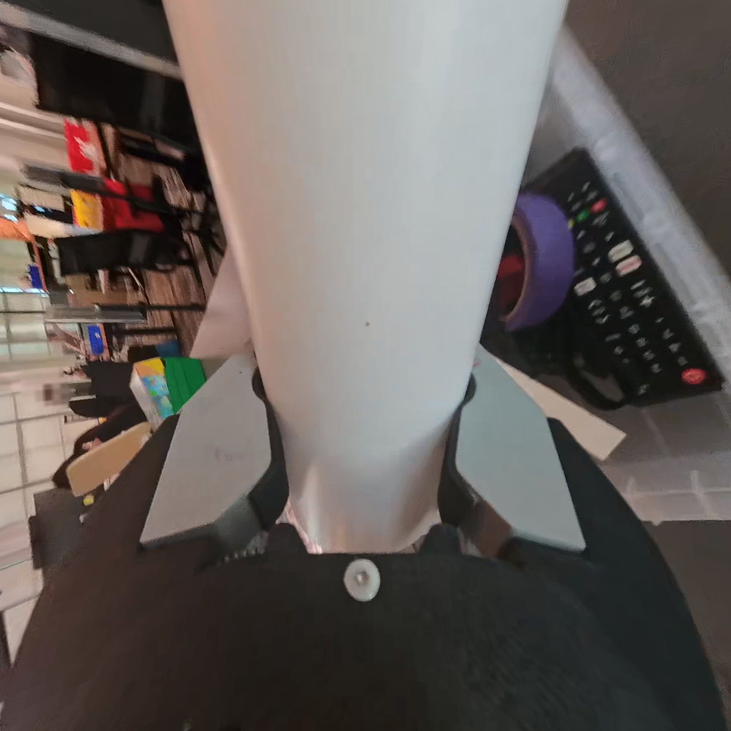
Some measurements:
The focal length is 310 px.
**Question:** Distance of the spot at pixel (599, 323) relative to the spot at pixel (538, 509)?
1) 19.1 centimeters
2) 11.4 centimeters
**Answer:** 1

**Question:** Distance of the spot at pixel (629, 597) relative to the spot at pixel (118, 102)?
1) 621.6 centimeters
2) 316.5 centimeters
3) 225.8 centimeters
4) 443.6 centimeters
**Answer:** 3

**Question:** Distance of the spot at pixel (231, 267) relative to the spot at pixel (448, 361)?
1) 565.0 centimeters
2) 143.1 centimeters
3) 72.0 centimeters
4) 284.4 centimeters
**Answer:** 3

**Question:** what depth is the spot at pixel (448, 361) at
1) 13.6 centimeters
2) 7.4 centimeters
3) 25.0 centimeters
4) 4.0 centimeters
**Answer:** 2

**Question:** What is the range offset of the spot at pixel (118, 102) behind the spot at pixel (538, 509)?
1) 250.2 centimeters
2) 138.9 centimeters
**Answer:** 2

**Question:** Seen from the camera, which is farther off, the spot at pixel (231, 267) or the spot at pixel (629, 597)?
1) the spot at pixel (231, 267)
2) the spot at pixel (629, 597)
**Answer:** 1

